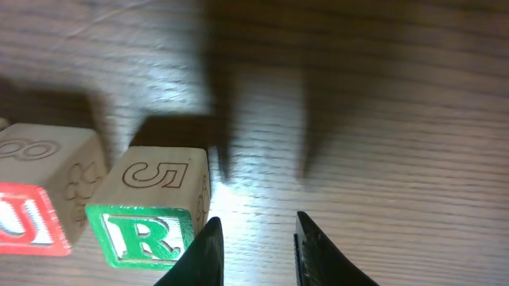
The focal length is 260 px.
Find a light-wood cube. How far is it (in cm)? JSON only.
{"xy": [52, 155], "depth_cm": 7.8}
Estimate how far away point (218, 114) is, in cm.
9.0
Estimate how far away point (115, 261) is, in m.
0.088
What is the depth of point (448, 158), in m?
0.101
